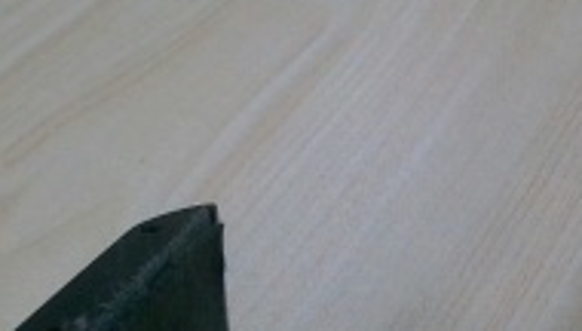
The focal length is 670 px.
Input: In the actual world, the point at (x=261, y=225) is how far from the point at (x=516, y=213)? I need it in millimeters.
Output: 58 mm.
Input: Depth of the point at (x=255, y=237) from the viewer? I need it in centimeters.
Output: 15.2 cm.
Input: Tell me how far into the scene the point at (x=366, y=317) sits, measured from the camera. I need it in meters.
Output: 0.138 m.
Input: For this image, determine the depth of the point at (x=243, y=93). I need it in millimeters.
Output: 177 mm.
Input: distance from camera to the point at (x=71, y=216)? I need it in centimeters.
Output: 16.2 cm.
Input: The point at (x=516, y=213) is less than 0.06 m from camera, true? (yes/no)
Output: No.
